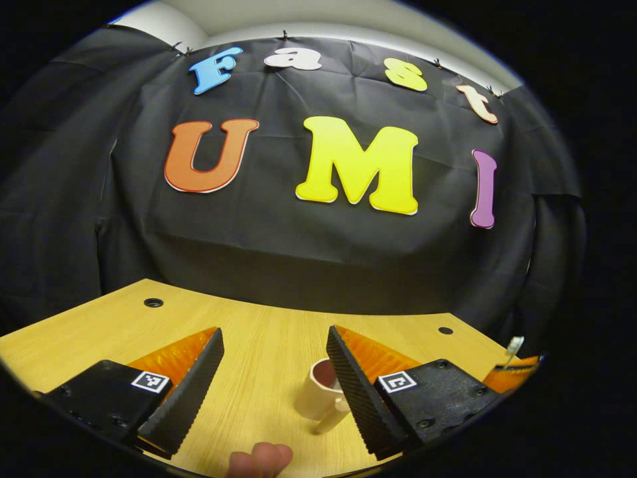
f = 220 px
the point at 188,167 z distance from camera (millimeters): 509
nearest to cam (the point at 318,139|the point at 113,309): point at 113,309
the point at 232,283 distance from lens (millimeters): 528
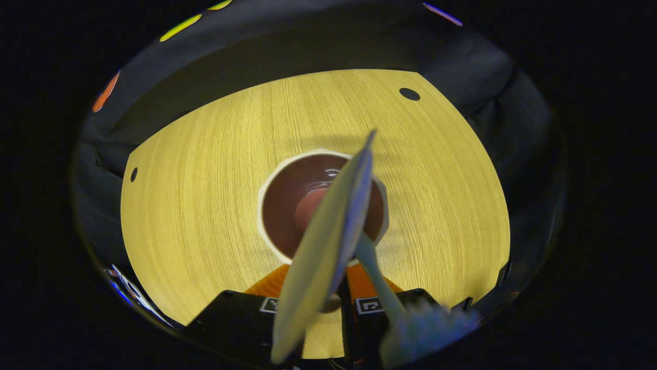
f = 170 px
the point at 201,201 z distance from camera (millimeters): 301
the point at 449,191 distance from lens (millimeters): 297
